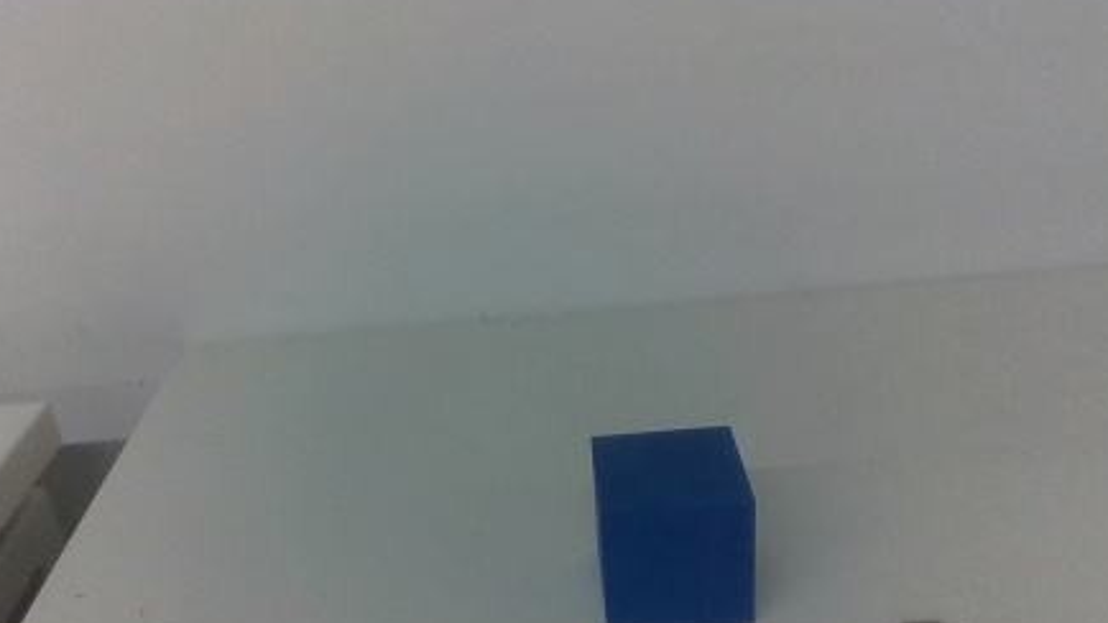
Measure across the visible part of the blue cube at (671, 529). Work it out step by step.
Physical size ≈ 5.0 cm
Edges: (598, 534), (753, 524)
Size in pixels = √((753 - 598)² + (534 - 524)²) = 155 px
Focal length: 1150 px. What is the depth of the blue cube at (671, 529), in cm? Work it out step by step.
Distance from the camera = focal length · physical size / size in pixels = 1150 · 5.0 / 155 = 37.1 cm
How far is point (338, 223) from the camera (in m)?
0.61
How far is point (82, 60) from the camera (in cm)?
57.3
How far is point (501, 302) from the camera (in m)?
0.63
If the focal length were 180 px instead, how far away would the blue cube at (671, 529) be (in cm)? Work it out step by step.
Distance from the camera = focal length · physical size / size in pixels = 180 · 5.0 / 155 = 5.8 cm
